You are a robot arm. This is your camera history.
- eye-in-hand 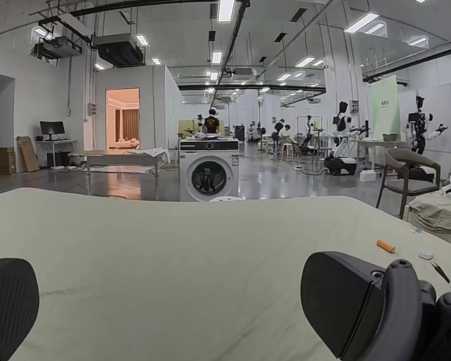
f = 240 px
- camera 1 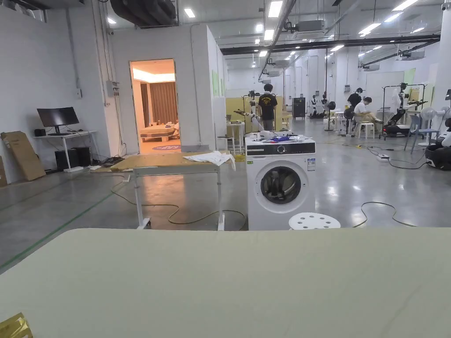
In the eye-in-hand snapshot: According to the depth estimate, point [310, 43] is 7.61 metres from the camera.
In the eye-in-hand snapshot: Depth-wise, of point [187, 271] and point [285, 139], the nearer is point [187, 271].
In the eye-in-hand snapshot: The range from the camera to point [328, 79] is 6.86 metres.
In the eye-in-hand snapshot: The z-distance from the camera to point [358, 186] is 3.88 metres.
